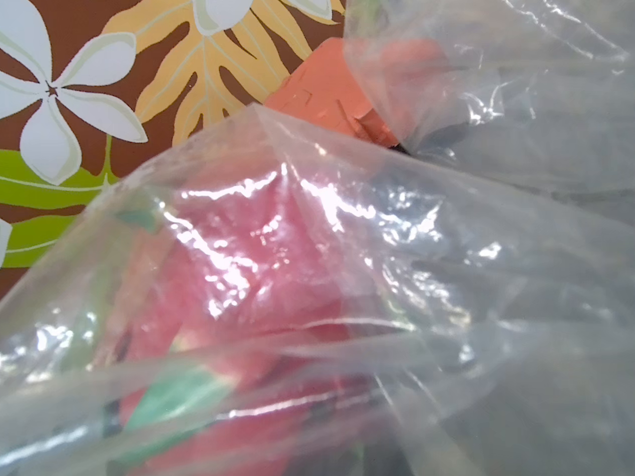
What's the range from the camera to the spot at <615, 198>? A rough figure will do.
around 12 cm
How far from the camera would you say the spot at <33, 206> is? A rough figure will do.
around 32 cm
Find the difference in distance from the camera, the spot at <315, 13> versus the spot at <43, 231>. A rough figure will do.
around 7 cm
